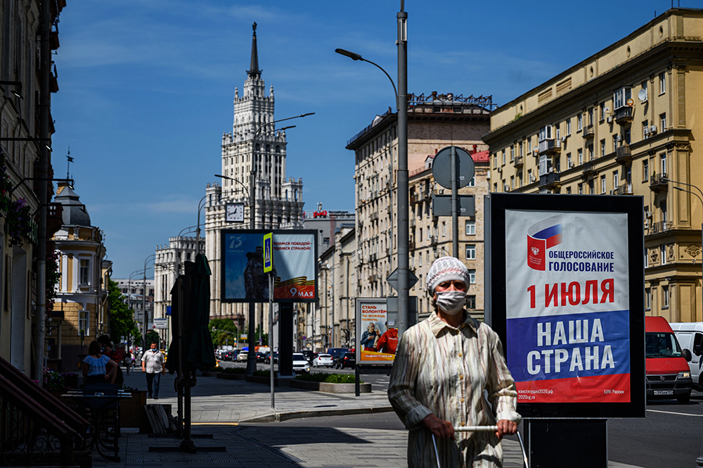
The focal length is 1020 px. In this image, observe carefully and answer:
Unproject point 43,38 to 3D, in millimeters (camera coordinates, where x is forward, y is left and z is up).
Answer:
(21031, 6383, 4046)

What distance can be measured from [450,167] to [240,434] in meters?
6.22

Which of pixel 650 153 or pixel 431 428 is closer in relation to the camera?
pixel 431 428

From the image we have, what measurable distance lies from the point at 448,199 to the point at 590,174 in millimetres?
54153

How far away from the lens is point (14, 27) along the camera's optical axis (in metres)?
22.7

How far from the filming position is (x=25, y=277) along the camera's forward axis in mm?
24250

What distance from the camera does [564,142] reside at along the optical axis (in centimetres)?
7288

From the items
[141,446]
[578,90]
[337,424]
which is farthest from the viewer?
[578,90]

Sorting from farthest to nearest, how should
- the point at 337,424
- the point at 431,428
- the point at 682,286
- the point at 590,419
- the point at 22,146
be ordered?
1. the point at 682,286
2. the point at 22,146
3. the point at 337,424
4. the point at 590,419
5. the point at 431,428

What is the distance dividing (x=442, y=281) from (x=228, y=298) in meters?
37.3

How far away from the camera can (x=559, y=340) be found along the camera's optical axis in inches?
373

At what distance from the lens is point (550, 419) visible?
923 centimetres

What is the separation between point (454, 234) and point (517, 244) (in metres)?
8.27

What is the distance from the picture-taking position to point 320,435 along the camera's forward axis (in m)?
17.8

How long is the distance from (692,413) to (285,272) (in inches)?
893

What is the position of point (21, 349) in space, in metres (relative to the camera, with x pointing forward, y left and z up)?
(23.80, 7.73, -2.70)

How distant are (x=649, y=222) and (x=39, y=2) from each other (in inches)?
1709

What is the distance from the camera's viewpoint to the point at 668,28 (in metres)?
58.8

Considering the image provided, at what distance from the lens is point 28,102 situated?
2594 centimetres

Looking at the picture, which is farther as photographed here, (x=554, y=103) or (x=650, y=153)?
(x=554, y=103)

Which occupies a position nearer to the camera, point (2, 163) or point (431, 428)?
point (431, 428)

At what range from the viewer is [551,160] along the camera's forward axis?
7500 centimetres

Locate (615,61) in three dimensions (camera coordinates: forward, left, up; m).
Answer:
(64.88, -16.86, 11.00)
